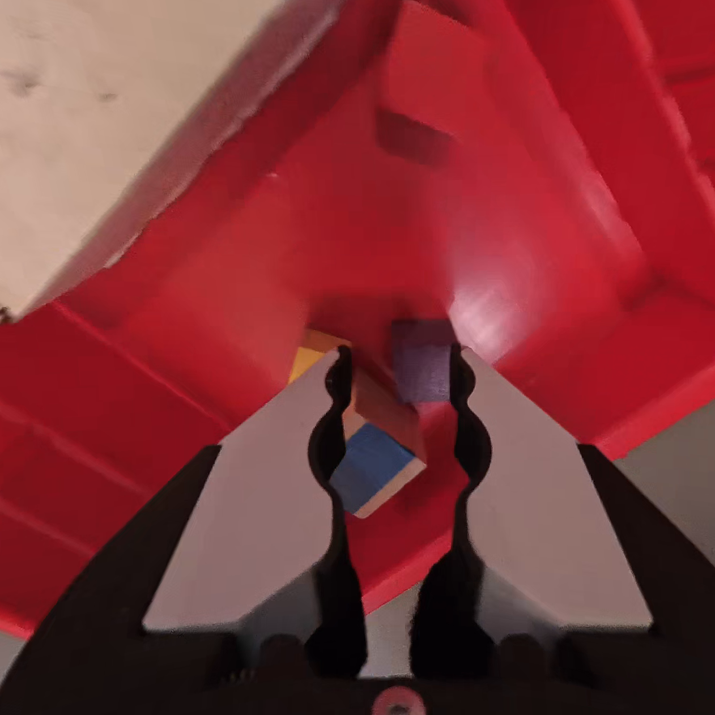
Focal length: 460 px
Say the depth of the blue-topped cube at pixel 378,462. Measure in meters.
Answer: 0.171 meters
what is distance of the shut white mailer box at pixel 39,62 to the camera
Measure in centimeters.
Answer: 11.1 centimeters
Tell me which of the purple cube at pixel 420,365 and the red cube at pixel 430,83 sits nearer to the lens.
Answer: the red cube
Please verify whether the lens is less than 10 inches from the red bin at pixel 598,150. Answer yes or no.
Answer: yes
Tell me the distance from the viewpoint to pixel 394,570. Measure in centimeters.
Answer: 18.7 centimeters
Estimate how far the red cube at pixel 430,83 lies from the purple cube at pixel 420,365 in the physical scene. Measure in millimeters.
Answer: 87 millimeters
